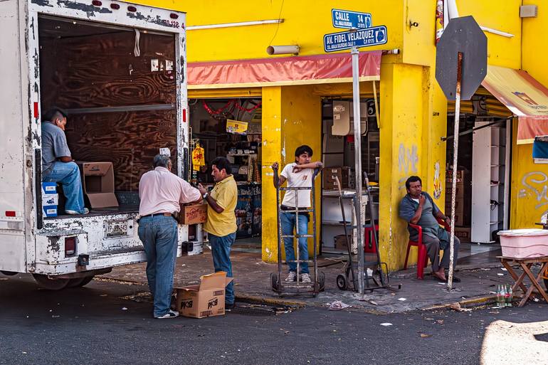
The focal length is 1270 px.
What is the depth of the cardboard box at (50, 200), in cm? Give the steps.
Edge pixels: (42, 199), (58, 199)
True span ≈ 16.1 cm
Apparent span = 58 - 42 = 16 px
Depth = focal length × true span / apparent span = 1270 × 16.1 / 16 = 1277.9 cm
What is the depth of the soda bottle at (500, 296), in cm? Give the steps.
Edge pixels: (500, 284), (501, 307)
True span ≈ 26.4 cm
Apparent span = √((501 - 500)² + (307 - 284)²) = 23 px
Depth = focal length × true span / apparent span = 1270 × 26.4 / 23 = 1457.7 cm
